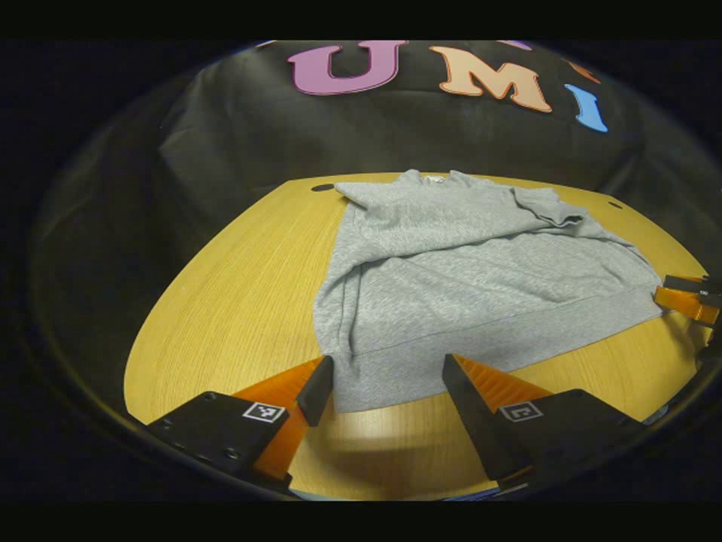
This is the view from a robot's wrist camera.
> What's the depth to the spot at pixel <373, 170>?
~68.1 centimetres.
> Is the garment at pixel <467, 271> nearer the camera than the spot at pixel <401, 130>, or is it the reverse?
The garment at pixel <467, 271>.
> Note to self: check how much farther the spot at pixel <463, 220> is from the camera than the spot at pixel <497, 261>.
~5.4 centimetres.
> Next: the counter at pixel <226, 301> or the spot at pixel <500, 339>, which is closer to the camera?
The spot at pixel <500, 339>.
> Is the gap between the camera and the spot at pixel <489, 221> smaller than 50 centimetres? (yes/no)
Yes.
> What's the depth of the spot at pixel <457, 328> in this frame?
~17.2 centimetres.
